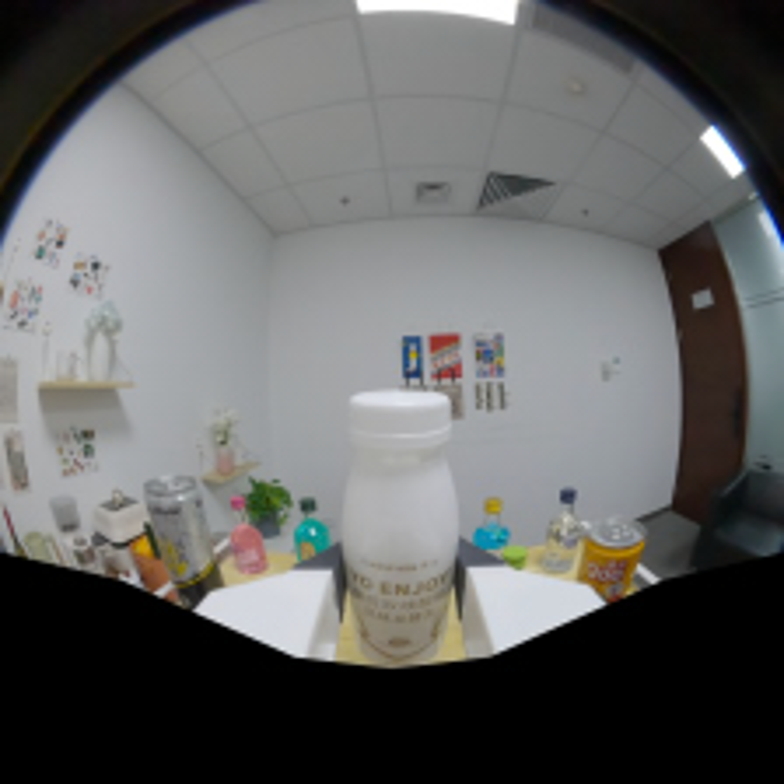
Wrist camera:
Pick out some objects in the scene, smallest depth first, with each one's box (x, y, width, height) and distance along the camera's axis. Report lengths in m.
- orange soda can: [578, 518, 70, 84]; 0.152 m
- silver beverage can: [144, 476, 80, 133]; 0.178 m
- clear glass bottle: [542, 486, 42, 88]; 0.259 m
- clear glass bottle: [472, 497, 39, 59]; 0.272 m
- clear glass bottle: [294, 497, 35, 67]; 0.287 m
- pink glass bottle: [231, 497, 35, 77]; 0.297 m
- green potted plant: [245, 476, 49, 63]; 1.315 m
- white flower vase: [217, 444, 17, 32]; 1.319 m

